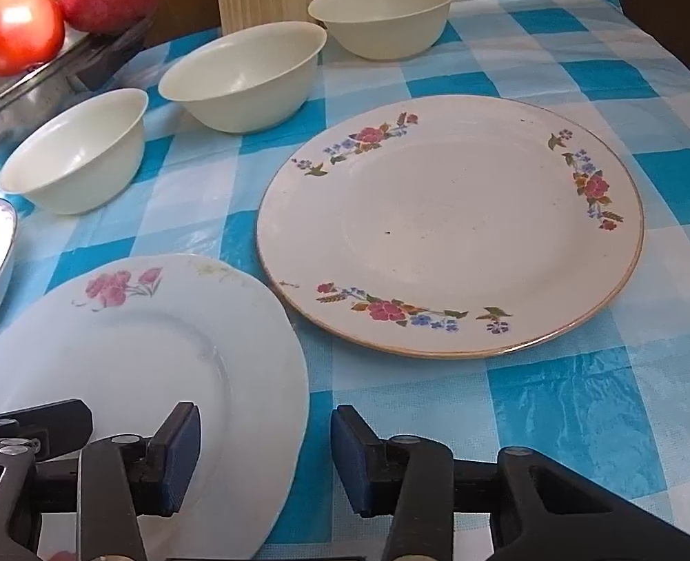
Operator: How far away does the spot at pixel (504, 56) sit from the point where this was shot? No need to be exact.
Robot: approximately 34 centimetres
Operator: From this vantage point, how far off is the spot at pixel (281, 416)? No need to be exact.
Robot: approximately 16 centimetres
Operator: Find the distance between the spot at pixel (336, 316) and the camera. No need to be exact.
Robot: approximately 19 centimetres
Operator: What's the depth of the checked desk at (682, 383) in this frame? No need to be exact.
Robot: approximately 16 centimetres
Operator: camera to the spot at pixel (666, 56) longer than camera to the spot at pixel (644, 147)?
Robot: yes
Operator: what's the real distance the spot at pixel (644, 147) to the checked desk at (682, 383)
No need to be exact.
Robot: approximately 15 centimetres
